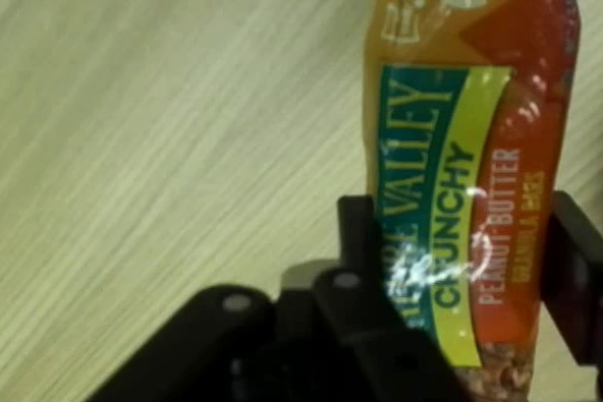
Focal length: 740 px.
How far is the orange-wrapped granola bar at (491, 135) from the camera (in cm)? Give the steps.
True size ~ 3.9 cm
Edges: (363, 114), (561, 148)
Apparent size = sqrt((561 - 363)**2 + (148 - 114)**2) = 201 px
Distance = focal length * true size / apparent size = 740 * 3.9 / 201 = 14.4 cm
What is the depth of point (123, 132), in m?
0.291
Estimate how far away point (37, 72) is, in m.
0.281
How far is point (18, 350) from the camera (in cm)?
34.0
